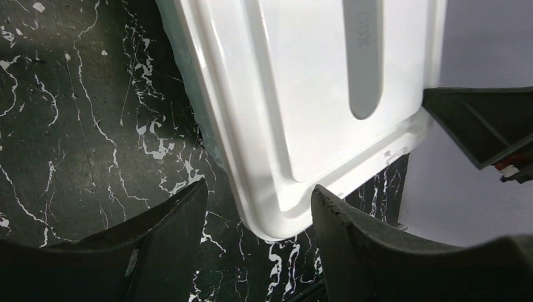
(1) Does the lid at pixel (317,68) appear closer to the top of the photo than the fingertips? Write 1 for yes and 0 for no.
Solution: 1.
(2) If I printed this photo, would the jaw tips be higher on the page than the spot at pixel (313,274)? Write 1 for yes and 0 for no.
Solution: 1.
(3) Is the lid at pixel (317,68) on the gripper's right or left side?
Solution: I'd say right.
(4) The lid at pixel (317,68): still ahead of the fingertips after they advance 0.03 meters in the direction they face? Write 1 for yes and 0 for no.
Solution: 1
